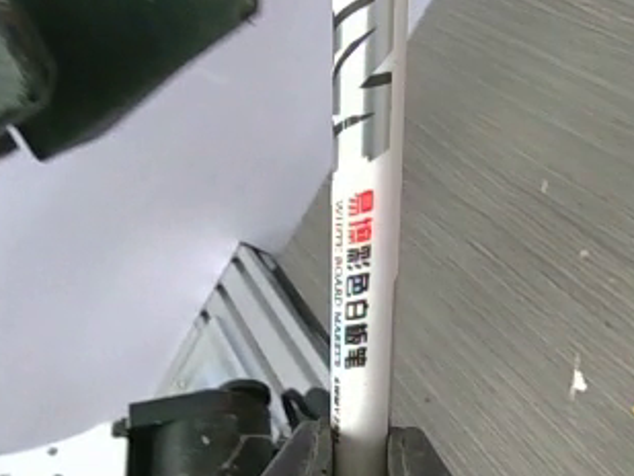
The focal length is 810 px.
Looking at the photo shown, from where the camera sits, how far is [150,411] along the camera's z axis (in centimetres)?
41.0

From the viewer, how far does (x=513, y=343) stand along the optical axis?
1.410 feet

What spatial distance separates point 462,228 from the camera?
0.500 meters

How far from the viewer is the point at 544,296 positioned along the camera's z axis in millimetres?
425

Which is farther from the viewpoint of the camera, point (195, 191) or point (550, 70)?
point (195, 191)

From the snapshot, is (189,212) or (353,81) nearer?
(353,81)

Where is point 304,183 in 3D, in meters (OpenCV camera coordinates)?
(-0.010, -0.045, 0.715)

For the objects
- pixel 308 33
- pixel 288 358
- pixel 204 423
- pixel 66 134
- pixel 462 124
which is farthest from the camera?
pixel 308 33

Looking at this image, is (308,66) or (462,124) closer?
(462,124)

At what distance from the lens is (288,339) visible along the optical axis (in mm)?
614

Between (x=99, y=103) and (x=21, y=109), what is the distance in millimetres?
70

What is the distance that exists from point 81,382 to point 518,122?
0.453 meters

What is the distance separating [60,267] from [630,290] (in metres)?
0.468

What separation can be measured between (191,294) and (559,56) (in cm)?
38.4

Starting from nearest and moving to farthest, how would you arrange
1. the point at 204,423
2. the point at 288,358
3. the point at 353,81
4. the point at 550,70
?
the point at 353,81 < the point at 204,423 < the point at 550,70 < the point at 288,358

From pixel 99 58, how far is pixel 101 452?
0.276 m

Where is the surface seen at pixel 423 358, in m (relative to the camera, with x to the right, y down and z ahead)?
(0.065, 0.073, 0.484)

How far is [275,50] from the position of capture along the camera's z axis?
0.659m

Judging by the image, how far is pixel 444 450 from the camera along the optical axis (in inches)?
17.41

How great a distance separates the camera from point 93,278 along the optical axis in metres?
0.691

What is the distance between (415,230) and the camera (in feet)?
1.771

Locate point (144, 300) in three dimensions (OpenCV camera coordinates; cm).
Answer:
(-15.0, 5.6, 71.4)

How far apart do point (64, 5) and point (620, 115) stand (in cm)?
33.0
